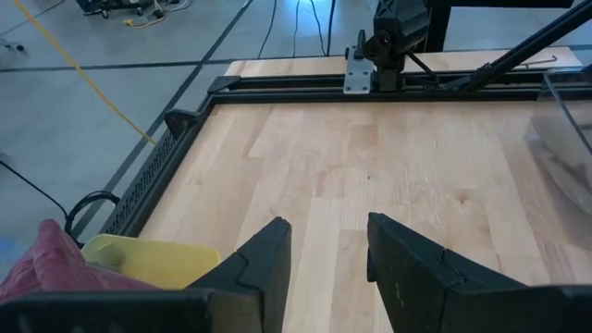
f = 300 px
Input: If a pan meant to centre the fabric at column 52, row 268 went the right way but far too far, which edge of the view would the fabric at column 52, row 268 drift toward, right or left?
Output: Right.
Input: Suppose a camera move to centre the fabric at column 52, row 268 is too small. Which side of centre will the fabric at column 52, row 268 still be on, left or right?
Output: Left.
